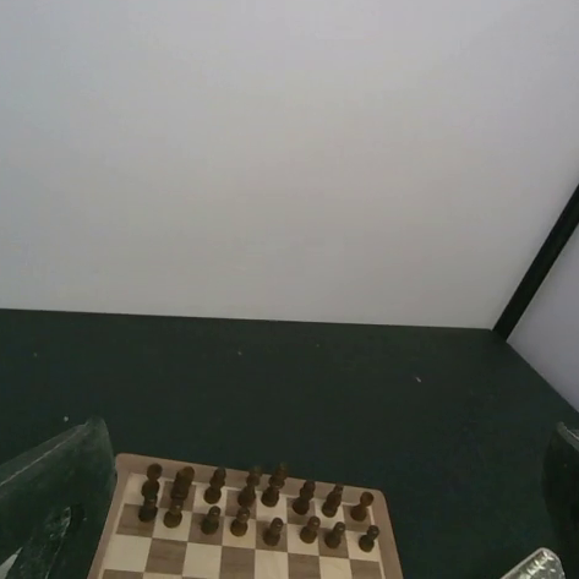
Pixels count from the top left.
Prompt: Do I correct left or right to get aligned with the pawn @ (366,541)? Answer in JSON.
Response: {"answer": "right"}

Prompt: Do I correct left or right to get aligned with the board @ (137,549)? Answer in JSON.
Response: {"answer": "left"}

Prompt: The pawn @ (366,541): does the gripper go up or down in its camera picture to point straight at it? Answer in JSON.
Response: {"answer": "down"}

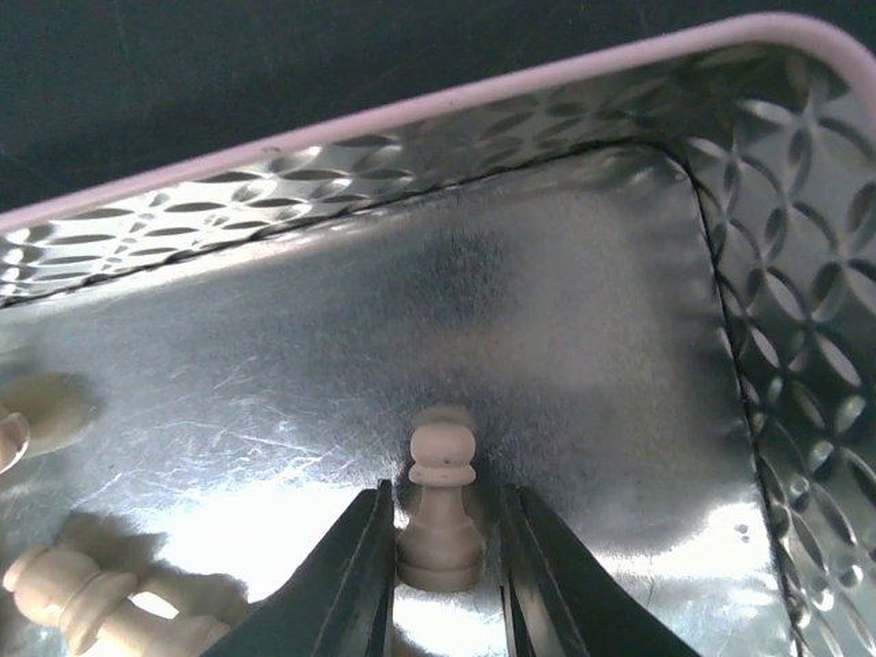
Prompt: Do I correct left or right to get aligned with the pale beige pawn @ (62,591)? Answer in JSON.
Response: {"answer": "left"}

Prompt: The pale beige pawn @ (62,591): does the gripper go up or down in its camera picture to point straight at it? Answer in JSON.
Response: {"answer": "down"}

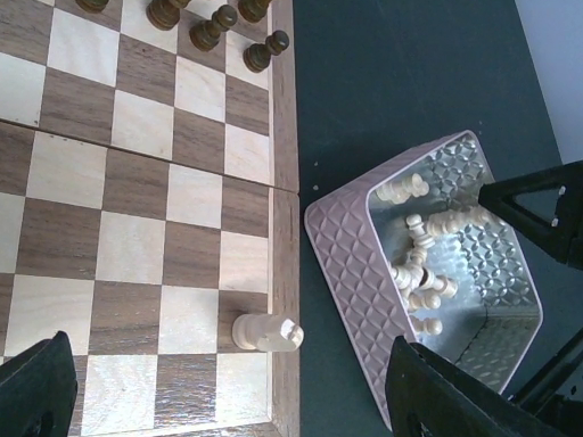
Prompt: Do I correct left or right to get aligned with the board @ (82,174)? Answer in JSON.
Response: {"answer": "left"}

